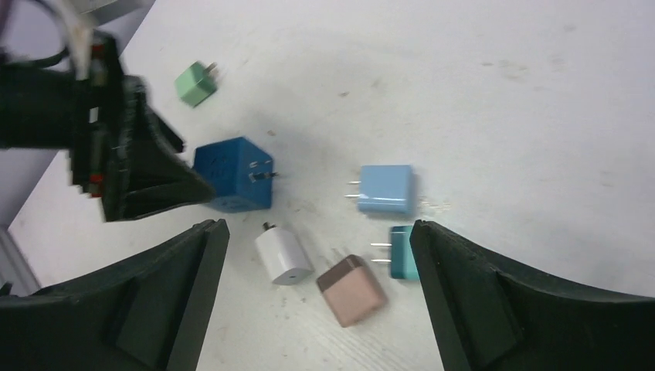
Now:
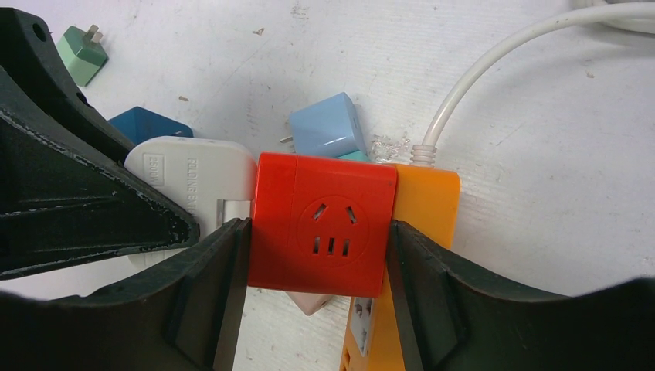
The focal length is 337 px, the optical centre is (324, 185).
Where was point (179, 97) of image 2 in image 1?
[268, 131]
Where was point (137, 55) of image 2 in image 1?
[240, 91]
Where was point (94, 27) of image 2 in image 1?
[214, 64]
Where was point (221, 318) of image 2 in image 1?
on the gripper
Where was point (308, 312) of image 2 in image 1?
[343, 324]
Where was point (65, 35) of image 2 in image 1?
[191, 67]
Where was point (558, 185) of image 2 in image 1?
[566, 266]
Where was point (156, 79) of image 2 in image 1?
[252, 113]
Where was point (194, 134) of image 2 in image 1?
[275, 165]
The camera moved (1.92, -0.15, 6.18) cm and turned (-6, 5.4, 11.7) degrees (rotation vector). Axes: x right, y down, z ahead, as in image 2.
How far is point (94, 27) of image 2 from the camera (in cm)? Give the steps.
Same point in image 1: (214, 64)
Lens distortion: small
With the camera's turn undone = (214, 64) rotated by (6, -5.4, -11.7) degrees = (144, 48)
Disparity in x = 144 - 94 = 50 px
Pixels from centre = 144 - 324 = -180 px
Depth = (focal length · move right - pixels from centre · move ahead) / disparity = (337 · 1.92 - (-180) · 6.18) / 50 = (647.04 - (-1112.4)) / 50 = 1759.44 / 50 = 35.2 cm
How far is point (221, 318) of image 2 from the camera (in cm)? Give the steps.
Same point in image 1: it moves with the camera, so can't triangulate
Depth by eye ≈ 10.4 cm
